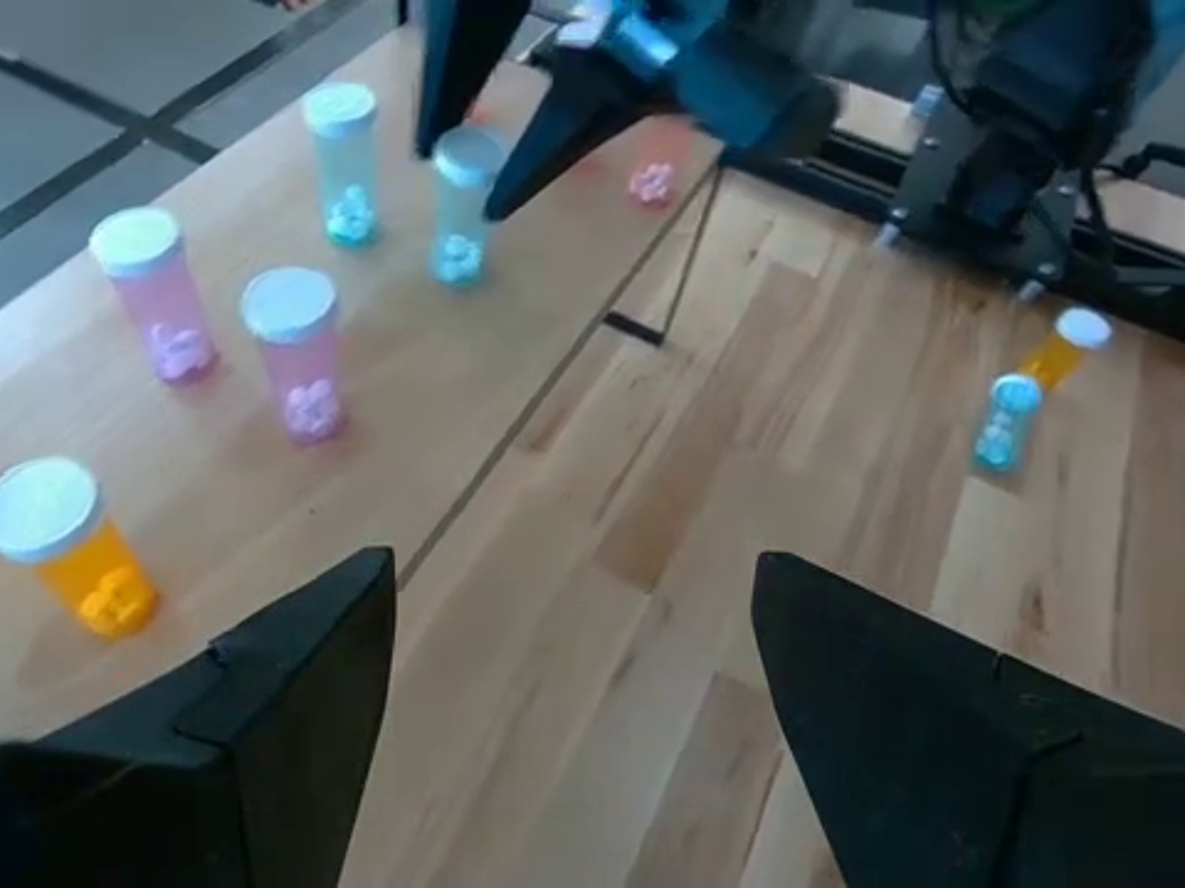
Prompt: Taking image rows numbered from the bottom, is the row of the pink bottle located at [137, 238] minus the row of the orange bottle located at [50, 531] positive or negative?
Response: Positive.

Prompt: Would the NumPy slice img[:, :img.shape[1] // 2] include the pink bottle located at [137, 238]?
Response: Yes.

Prompt: If you rotated this photo by 180 degrees, would the orange bottle located at [50, 531] be the lower of the two, compared with the pink bottle located at [137, 238]?
Response: No.

Prompt: Once the photo is flipped top to bottom, which side of the frame holds the orange bottle located at [50, 531], right or left?
Response: Left.

